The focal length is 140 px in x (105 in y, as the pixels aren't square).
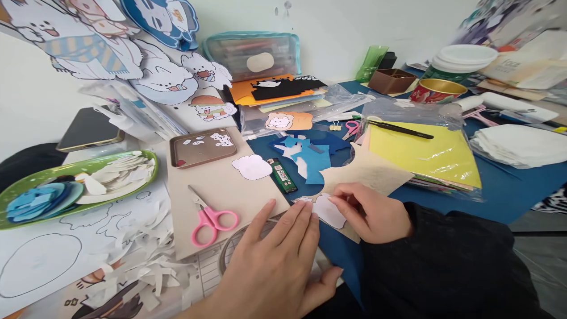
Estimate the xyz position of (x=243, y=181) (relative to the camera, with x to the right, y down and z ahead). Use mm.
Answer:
(-58, 43, 218)

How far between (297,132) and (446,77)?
0.51 metres

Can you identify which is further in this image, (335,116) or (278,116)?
(335,116)

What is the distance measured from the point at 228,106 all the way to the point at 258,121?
0.203 feet

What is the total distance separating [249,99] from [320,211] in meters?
0.28

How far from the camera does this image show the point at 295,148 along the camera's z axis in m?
0.26

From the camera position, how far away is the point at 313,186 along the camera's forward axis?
8.81 inches

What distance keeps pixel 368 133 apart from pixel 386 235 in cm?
20.6

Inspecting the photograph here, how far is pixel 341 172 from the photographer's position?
21.4cm

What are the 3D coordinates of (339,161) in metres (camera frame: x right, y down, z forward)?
(0.108, 0.004, 0.261)

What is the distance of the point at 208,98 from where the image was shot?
0.805ft

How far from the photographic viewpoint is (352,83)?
492mm

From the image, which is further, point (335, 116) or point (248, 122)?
point (335, 116)

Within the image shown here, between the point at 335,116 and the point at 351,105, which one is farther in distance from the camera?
the point at 335,116

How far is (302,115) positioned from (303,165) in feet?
0.38

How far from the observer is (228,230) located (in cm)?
17.0

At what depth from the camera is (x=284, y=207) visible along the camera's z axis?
18.8 cm

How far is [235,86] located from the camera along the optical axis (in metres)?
0.31

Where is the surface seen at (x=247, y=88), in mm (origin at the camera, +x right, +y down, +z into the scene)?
(-74, -200, 301)

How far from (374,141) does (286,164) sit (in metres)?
0.16

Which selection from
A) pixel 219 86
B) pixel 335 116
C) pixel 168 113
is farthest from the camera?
pixel 335 116

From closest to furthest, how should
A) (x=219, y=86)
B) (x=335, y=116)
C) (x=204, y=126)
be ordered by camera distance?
(x=219, y=86) < (x=204, y=126) < (x=335, y=116)

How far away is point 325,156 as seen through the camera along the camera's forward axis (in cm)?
25.2
